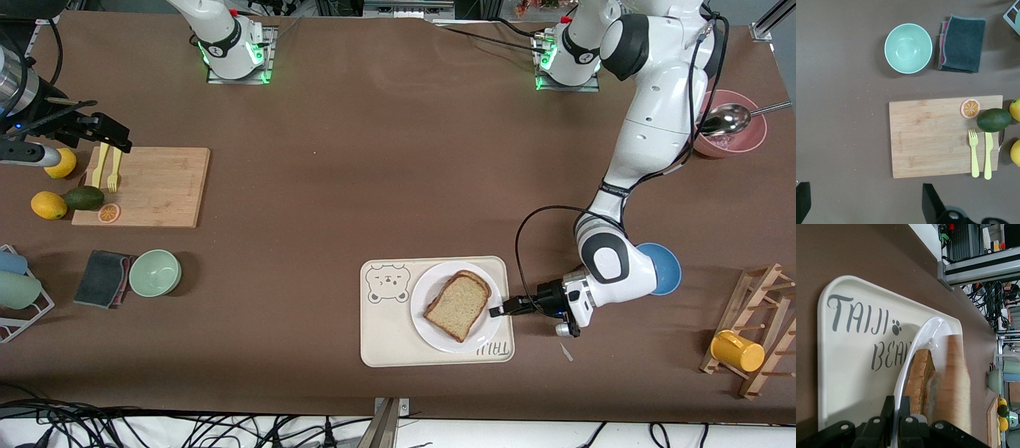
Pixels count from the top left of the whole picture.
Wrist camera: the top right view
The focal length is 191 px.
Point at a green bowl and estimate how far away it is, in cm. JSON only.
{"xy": [909, 47], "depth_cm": 50.8}
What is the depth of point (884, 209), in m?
0.622
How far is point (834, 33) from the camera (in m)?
0.510
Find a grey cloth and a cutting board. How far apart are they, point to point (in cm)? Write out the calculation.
Grey cloth: pixel (962, 43), depth ≈ 50.2 cm
Cutting board: pixel (946, 135), depth ≈ 56.1 cm
Gap across the image ≈ 25.0 cm
Depth gap = 56.1 − 50.2 = 5.9 cm
Straight-line distance = √(gap across the image² + depth gap²) = √(25.0² + 5.9²) = 25.7 cm
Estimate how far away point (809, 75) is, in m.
0.531
